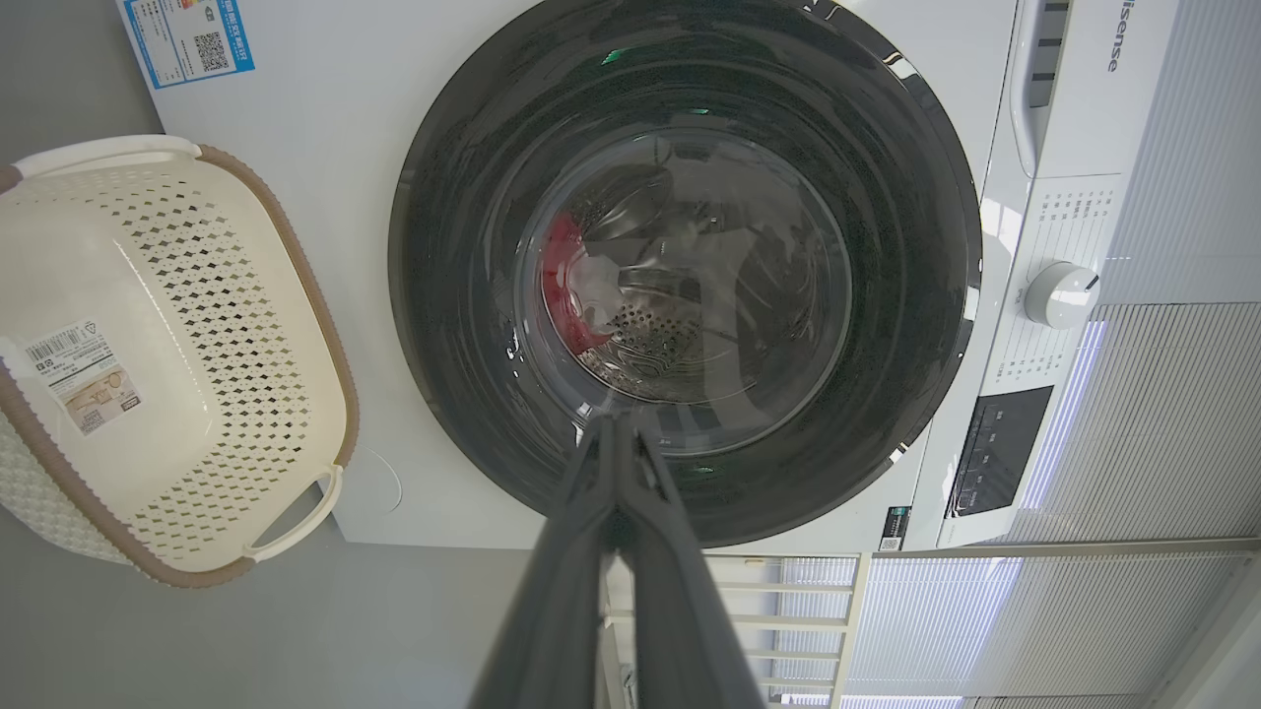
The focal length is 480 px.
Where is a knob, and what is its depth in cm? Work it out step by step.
Position in the image: (1059, 292)
Edges: (1050, 327), (1071, 263)
Size in pixels = √((1071 - 1050)² + (327 - 263)²) = 67 px
Actual size ≈ 4.9 cm
Depth = focal length · actual size / size in pixels = 480 · 4.9 / 67 = 35.1 cm
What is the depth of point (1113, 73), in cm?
28.6
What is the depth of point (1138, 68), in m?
0.283
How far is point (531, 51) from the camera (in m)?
0.295
